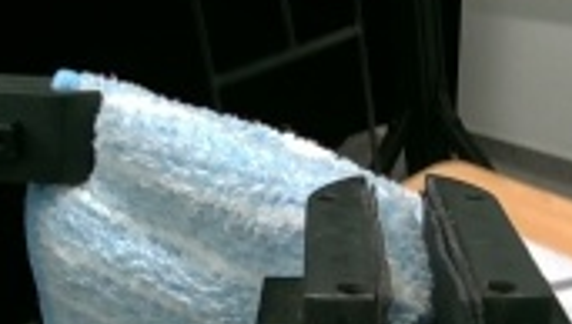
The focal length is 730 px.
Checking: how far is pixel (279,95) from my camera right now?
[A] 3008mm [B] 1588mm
B

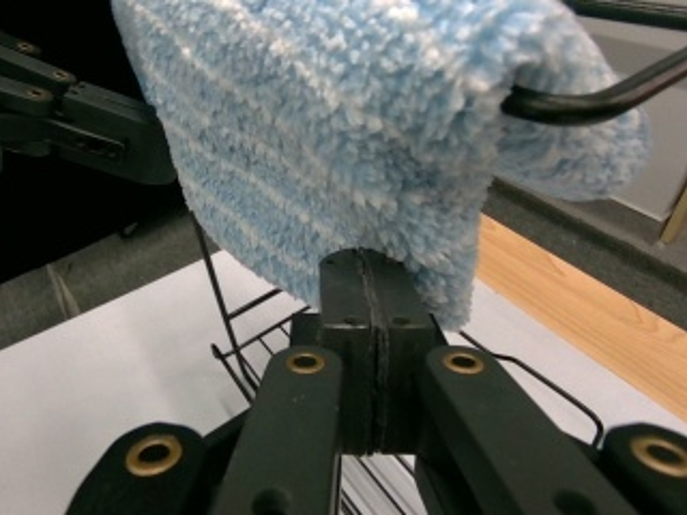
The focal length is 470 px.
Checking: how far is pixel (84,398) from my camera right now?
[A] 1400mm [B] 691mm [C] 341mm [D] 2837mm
C

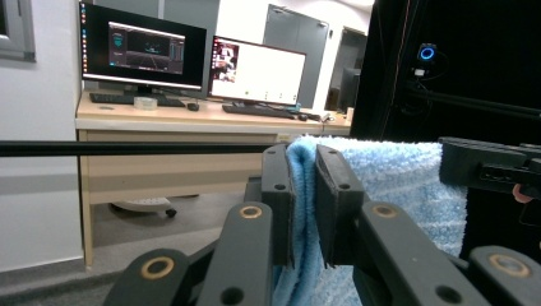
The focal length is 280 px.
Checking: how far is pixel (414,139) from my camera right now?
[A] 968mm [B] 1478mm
B

